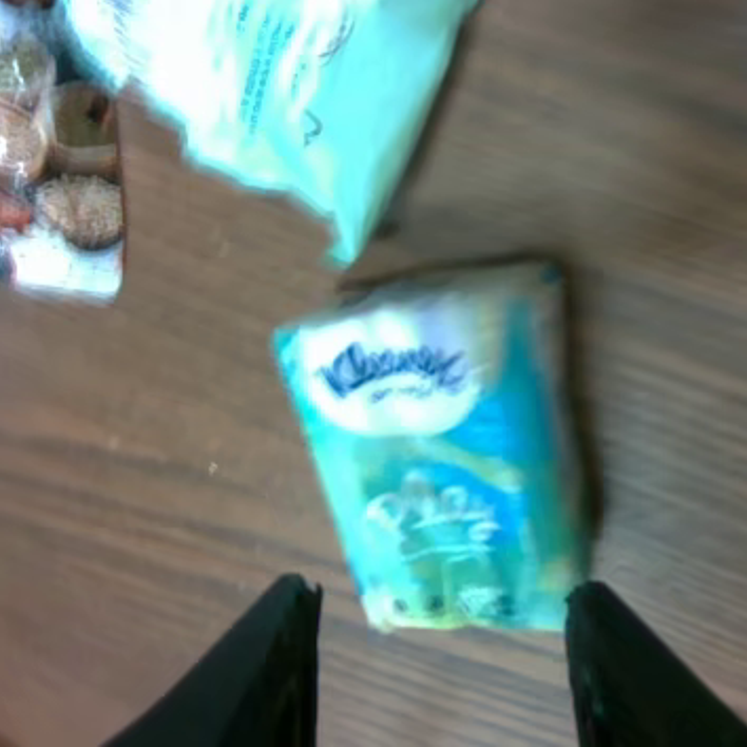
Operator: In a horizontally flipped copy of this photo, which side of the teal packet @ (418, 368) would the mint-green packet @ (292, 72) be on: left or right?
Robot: right
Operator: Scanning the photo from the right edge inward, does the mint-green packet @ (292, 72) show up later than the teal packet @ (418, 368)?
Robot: yes
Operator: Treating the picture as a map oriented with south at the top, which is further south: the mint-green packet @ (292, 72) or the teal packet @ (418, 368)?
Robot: the mint-green packet
